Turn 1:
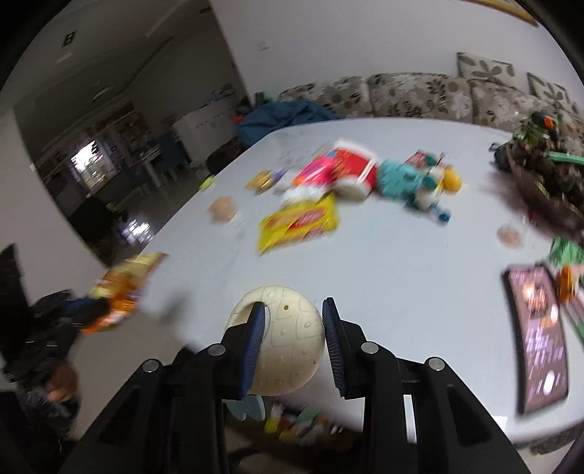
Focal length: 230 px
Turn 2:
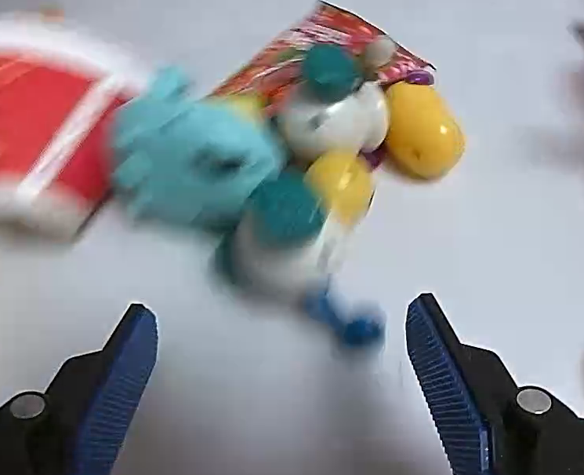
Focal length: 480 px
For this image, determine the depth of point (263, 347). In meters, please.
0.171 meters
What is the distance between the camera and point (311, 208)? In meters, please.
0.147 meters
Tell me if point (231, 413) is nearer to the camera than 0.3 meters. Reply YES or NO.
YES
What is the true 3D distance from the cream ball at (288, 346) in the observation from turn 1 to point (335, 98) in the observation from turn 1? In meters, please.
1.799 meters
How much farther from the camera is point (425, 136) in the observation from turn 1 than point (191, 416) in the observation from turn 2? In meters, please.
0.289 meters
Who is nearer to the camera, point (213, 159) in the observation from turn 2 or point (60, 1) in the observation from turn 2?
point (213, 159) in the observation from turn 2
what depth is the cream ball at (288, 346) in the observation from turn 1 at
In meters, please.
0.105 meters
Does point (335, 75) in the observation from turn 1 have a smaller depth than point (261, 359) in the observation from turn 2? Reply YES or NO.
NO
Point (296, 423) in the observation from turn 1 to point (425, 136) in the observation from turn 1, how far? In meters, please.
0.937 meters
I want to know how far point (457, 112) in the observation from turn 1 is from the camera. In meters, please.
0.997 meters
